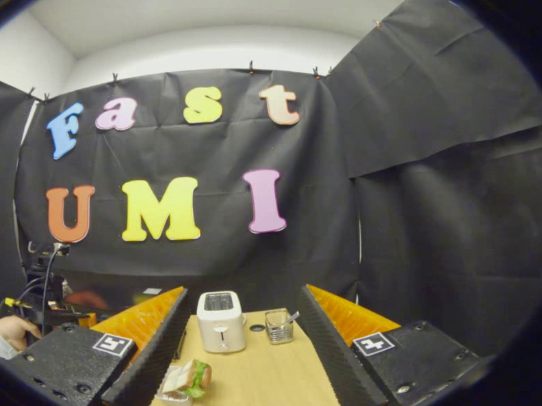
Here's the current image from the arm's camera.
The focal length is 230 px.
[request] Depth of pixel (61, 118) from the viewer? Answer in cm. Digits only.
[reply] 68.8
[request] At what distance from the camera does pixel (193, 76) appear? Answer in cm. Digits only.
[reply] 98.8
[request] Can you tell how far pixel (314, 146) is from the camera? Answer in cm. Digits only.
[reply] 106.4
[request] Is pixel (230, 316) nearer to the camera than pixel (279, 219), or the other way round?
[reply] pixel (230, 316)
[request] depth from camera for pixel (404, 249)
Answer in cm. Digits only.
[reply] 72.9
